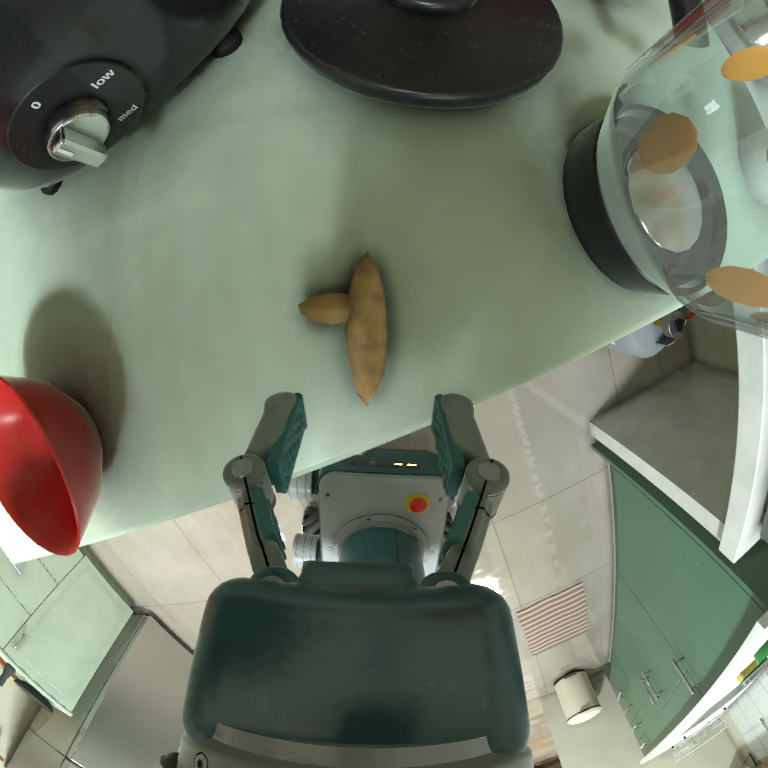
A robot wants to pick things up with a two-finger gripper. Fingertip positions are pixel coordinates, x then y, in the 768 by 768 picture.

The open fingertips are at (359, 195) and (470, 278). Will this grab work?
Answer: No

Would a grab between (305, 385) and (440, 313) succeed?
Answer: Yes

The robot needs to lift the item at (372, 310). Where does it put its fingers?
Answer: [[295, 287], [409, 364]]

